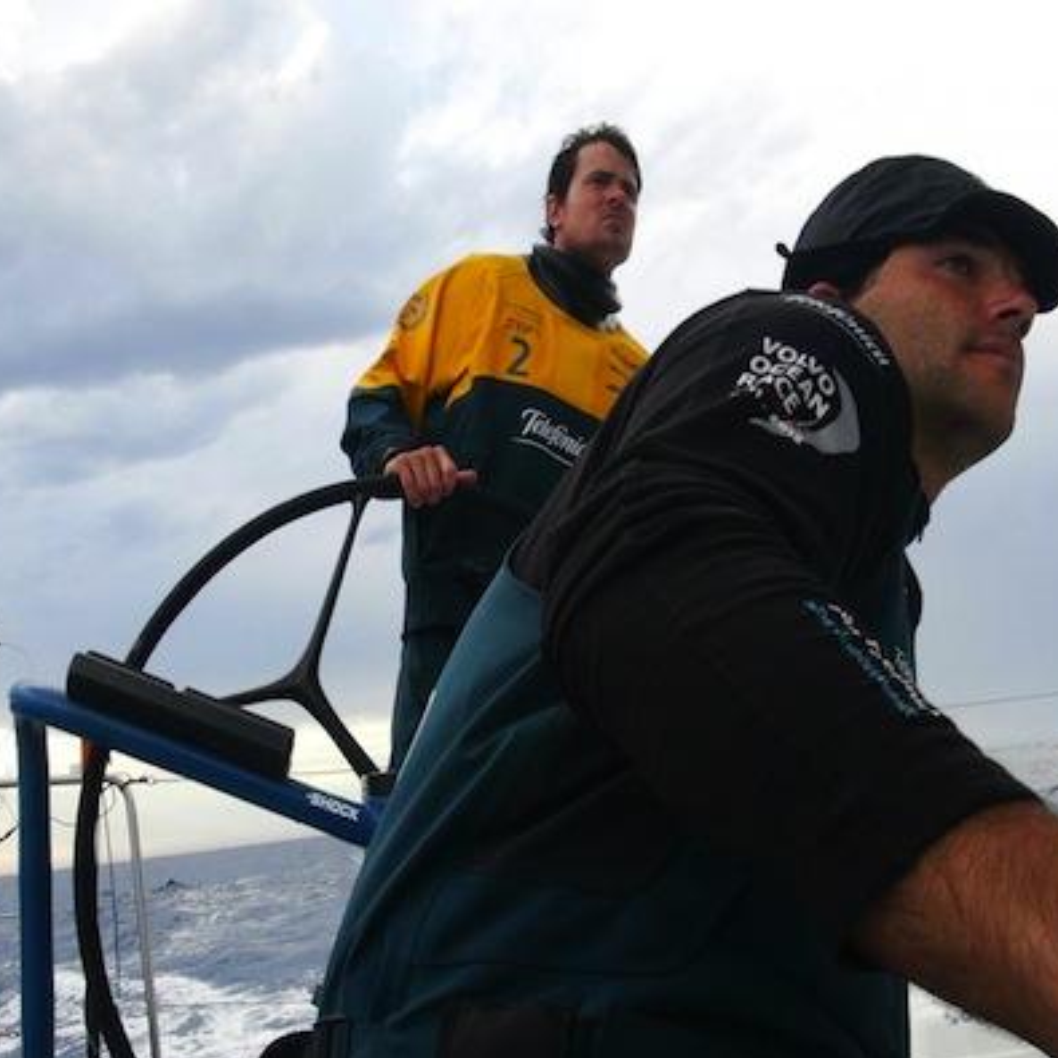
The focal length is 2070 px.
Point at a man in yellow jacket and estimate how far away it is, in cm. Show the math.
Position in the image: (499, 397)
Edge pixels: (392, 767), (606, 124)
Apparent size = √((606 − 392)² + (767 − 124)²) = 678 px
Real size ≈ 106.1 cm
Distance from the camera = focal length × real size ÷ apparent size = 2070 × 106.1 ÷ 678 = 323.9 cm
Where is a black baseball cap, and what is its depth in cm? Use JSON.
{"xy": [922, 215], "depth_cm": 196.9}
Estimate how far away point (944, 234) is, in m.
1.983
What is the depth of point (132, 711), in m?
2.135
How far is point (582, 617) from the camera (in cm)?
144.1
